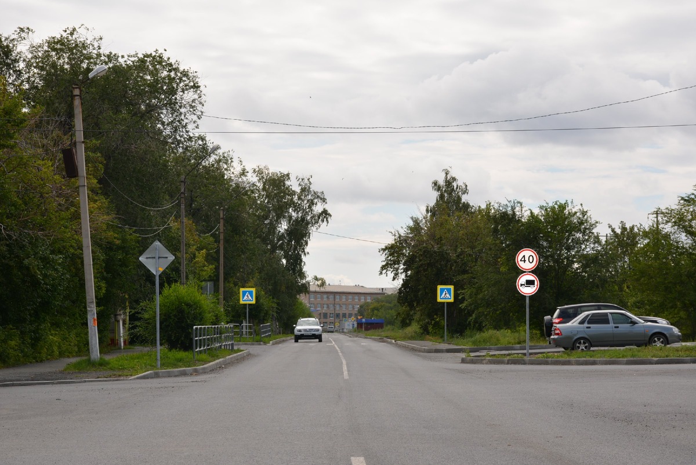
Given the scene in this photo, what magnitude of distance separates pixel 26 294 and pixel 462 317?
31.6 m

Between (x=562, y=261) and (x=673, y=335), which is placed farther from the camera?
(x=562, y=261)

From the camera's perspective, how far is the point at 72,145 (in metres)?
23.1

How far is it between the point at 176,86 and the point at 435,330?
23.1 metres

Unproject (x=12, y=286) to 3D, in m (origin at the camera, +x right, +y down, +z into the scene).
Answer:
(-9.68, 1.56, 22.73)

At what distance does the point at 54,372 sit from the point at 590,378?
13.3 m

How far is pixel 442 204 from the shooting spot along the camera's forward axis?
67.6 meters

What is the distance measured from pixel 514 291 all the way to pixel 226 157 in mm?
40094

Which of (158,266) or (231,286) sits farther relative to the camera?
(231,286)

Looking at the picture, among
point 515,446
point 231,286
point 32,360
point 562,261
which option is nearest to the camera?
point 515,446

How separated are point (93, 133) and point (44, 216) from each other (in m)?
13.0

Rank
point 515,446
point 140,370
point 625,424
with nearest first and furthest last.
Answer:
point 515,446 < point 625,424 < point 140,370

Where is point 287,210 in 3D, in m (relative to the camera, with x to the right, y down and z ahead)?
(-5.67, -2.09, 73.81)

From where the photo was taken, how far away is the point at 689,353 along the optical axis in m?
22.4

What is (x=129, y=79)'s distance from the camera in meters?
37.5

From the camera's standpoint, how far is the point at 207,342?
26.8m

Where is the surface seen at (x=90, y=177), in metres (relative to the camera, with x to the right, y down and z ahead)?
(-9.71, -2.09, 29.77)

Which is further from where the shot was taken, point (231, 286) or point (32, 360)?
point (231, 286)

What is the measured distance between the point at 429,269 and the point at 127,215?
1966 cm

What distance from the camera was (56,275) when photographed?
2361 cm

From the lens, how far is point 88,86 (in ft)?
119

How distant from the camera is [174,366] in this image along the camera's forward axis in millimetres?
21766

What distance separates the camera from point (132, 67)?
125 ft
